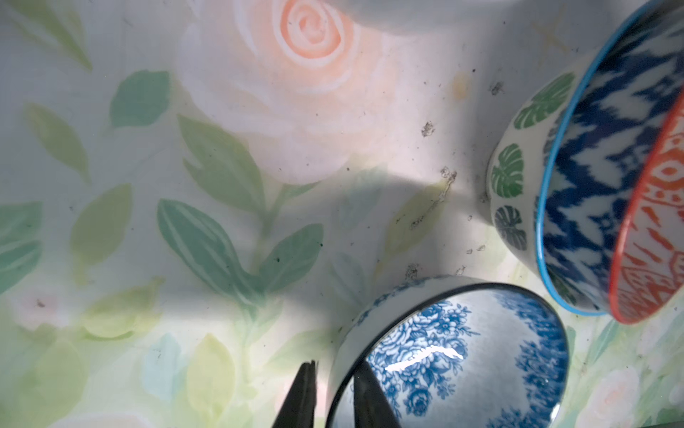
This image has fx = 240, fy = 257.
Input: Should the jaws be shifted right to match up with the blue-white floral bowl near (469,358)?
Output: Yes
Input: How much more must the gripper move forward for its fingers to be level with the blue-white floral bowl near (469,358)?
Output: 26 mm from the fingertips.
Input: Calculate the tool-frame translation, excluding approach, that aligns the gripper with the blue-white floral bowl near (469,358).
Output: Move 75 mm to the right and 33 mm down.
